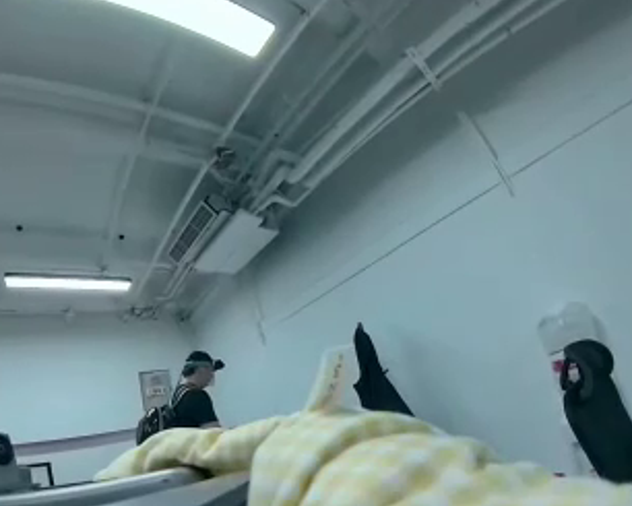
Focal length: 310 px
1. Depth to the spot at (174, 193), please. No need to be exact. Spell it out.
two hundred seventy-seven centimetres
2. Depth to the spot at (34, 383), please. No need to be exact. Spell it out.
two hundred forty-nine centimetres
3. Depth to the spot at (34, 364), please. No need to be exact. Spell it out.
two hundred fifty-nine centimetres
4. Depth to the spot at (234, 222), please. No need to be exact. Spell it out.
two hundred forty-seven centimetres
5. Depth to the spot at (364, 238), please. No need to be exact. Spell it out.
two hundred thirty-two centimetres
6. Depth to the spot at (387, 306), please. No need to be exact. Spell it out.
two hundred nine centimetres
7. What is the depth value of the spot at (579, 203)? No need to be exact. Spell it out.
one hundred thirty-four centimetres
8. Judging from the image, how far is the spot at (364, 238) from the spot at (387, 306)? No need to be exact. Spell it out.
fifty-four centimetres
